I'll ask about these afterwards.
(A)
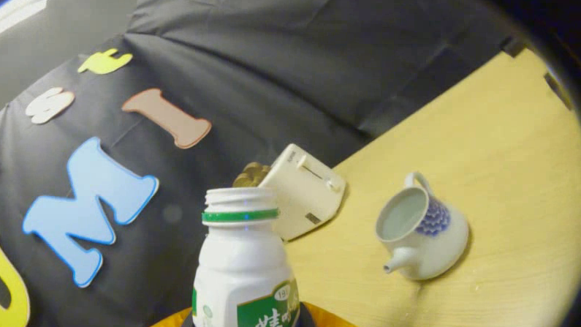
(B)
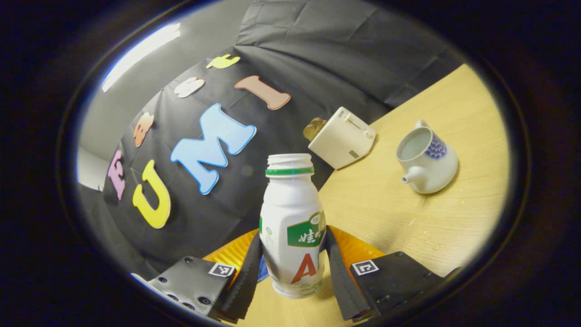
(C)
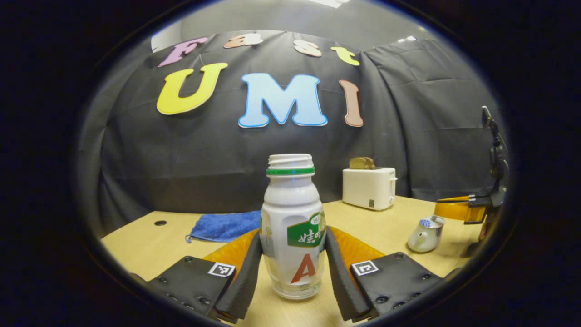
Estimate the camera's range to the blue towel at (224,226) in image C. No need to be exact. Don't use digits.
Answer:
three hundred fifty-five millimetres
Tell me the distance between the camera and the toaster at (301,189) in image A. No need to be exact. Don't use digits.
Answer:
four hundred ninety-nine millimetres
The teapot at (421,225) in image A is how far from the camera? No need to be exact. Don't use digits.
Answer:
one hundred sixty-three millimetres
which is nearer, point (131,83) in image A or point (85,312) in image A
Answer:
point (85,312) in image A
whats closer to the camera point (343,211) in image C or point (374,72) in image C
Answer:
point (343,211) in image C
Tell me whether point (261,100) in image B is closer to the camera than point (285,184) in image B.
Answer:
no
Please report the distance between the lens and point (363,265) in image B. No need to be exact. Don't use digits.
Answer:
sixty millimetres
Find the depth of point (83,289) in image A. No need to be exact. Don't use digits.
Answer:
three hundred twenty-five millimetres
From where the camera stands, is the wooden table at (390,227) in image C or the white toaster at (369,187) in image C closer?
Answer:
the wooden table
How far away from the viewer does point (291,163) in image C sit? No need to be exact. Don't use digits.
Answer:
one hundred four millimetres
